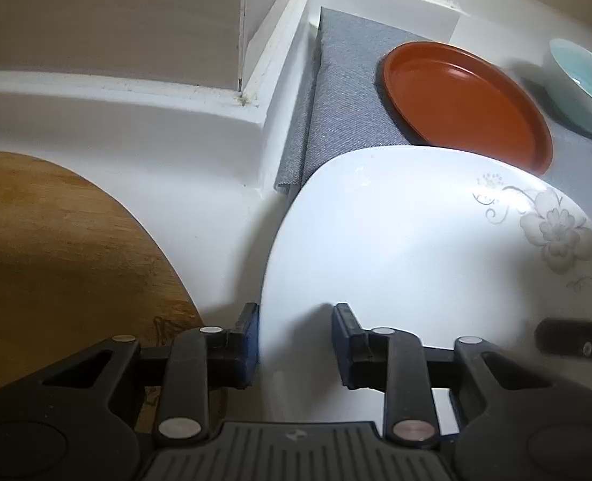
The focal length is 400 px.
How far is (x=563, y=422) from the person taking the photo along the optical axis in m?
0.06

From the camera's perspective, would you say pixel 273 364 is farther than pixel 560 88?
No

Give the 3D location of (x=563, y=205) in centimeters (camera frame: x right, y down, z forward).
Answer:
(16.0, -1.9, 20.0)

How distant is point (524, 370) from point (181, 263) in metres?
0.17

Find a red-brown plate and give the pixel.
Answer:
[466,105]

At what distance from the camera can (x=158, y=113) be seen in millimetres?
202

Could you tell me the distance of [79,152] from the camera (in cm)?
22.6

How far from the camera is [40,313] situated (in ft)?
0.53

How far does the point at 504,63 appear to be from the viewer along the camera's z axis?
0.38 meters

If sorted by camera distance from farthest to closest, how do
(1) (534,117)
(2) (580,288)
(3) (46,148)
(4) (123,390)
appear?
(1) (534,117) > (3) (46,148) > (2) (580,288) > (4) (123,390)

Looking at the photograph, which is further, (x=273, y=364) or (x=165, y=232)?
(x=165, y=232)

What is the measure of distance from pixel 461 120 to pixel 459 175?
0.334 ft

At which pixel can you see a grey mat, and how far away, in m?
[342,99], 0.266 m

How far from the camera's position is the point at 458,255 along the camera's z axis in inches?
8.17

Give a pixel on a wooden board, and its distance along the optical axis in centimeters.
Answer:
(6,254), 17.2 centimeters

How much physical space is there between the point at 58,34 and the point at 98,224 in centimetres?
11.3

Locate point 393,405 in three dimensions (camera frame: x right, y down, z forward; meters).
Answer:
(0.018, 0.031, 0.069)

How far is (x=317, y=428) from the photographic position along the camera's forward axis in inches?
2.51

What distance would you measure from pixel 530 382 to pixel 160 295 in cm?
15.3

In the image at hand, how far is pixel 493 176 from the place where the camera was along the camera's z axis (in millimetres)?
208
